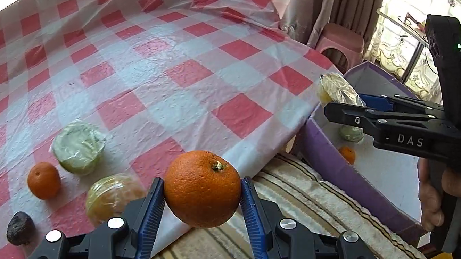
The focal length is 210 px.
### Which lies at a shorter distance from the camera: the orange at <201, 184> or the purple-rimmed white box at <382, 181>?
The orange

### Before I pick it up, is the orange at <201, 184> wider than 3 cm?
Yes

